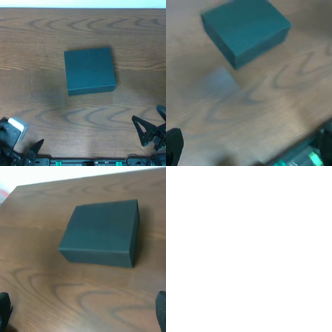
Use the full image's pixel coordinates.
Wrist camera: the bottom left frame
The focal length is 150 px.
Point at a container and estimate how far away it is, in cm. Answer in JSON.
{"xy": [103, 233], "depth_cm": 39.8}
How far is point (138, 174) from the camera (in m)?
0.610
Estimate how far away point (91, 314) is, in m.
0.381
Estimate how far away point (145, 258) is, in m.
0.405
